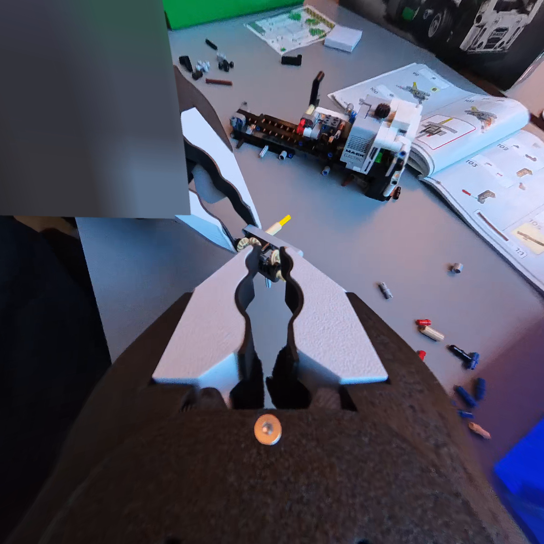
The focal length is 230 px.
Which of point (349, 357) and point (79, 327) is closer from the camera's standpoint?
point (349, 357)

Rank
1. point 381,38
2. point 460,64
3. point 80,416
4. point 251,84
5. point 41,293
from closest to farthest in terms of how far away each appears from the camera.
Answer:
point 80,416, point 41,293, point 251,84, point 460,64, point 381,38

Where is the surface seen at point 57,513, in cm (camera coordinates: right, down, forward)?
(-3.9, 4.4, 4.2)

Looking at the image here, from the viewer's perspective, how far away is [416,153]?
262 mm

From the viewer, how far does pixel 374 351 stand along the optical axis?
7.1 cm

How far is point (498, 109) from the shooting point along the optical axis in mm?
288

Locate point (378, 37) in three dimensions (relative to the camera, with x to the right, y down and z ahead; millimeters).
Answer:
(186, -411, 400)

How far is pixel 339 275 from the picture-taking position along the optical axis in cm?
22.4

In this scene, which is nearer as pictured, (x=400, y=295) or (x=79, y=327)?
(x=400, y=295)

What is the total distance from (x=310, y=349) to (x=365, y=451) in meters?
0.029

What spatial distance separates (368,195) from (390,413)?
0.824 feet

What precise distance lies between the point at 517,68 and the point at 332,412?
1.760 ft

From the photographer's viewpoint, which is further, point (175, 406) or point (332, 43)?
point (332, 43)

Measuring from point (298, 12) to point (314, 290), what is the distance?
0.601m

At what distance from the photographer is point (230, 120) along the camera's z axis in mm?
275

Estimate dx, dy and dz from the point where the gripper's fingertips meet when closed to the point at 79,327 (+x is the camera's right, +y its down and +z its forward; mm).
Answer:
(-204, 74, 91)

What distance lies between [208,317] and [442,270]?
0.242 meters

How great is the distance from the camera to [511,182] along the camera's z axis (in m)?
0.267

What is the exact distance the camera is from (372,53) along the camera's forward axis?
380 millimetres

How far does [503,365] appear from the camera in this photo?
0.194 m

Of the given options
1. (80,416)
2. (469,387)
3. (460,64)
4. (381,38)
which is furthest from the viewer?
(381,38)

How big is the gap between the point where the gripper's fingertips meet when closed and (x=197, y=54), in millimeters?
419

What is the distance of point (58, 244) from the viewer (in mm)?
307

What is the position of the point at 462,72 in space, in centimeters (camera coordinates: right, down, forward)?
(30.5, -31.9, 36.5)

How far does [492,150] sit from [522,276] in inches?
6.59

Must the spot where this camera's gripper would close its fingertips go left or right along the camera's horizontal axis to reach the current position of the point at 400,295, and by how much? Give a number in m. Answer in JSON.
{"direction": "right", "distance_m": 0.123}

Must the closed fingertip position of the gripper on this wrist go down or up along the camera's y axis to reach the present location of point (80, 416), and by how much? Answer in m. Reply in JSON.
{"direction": "down", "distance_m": 0.050}
